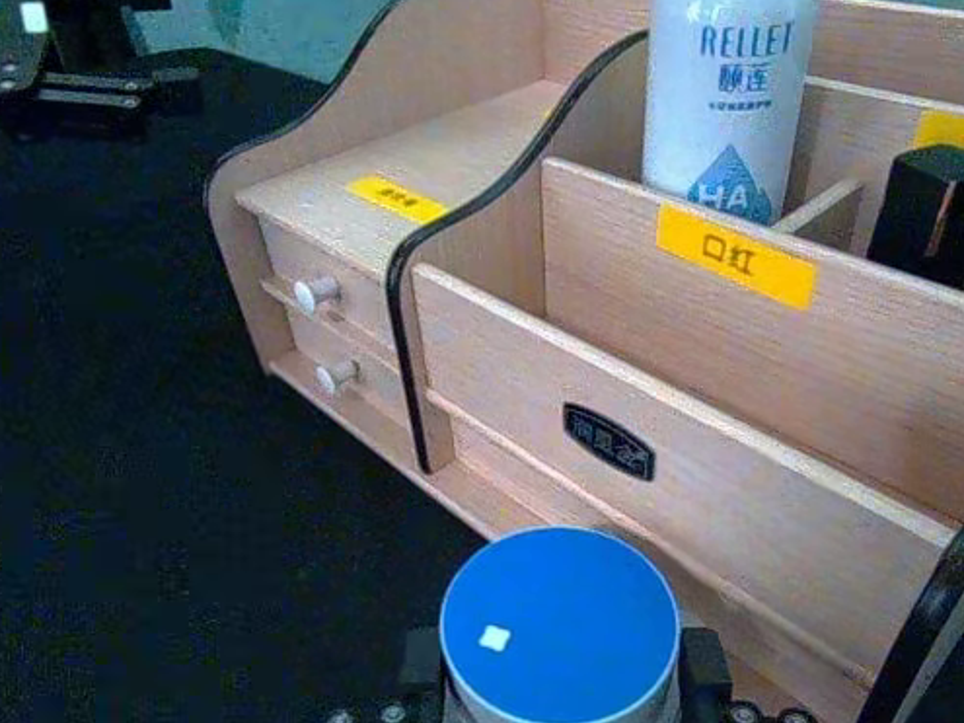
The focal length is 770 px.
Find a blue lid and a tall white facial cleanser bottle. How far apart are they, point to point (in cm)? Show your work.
Blue lid: at (559, 618), depth ≈ 15.2 cm
Tall white facial cleanser bottle: at (733, 6), depth ≈ 18.9 cm
Difference across the image ≈ 14.9 cm
Depth difference = 18.9 − 15.2 = 3.7 cm
Total distance = √(difference across the image² + depth difference²) = √(14.9² + 3.7²) = 15.4 cm
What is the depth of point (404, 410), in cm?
29.2
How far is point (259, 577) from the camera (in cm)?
25.5
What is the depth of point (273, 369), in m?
0.338
